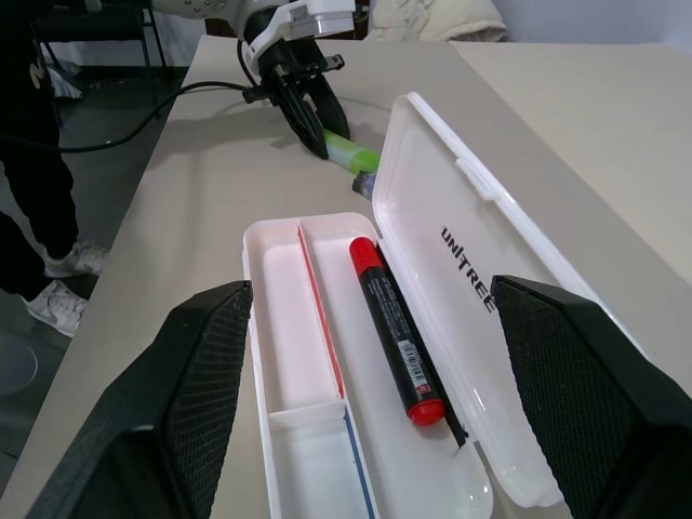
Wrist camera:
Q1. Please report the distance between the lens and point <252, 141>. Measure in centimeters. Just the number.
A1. 39.1

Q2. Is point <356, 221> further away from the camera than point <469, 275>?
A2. yep

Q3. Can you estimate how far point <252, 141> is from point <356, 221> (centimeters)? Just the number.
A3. 16.1

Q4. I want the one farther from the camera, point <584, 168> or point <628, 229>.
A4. point <584, 168>

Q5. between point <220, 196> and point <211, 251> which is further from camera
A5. point <220, 196>

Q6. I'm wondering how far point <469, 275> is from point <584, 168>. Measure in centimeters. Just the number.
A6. 27.7

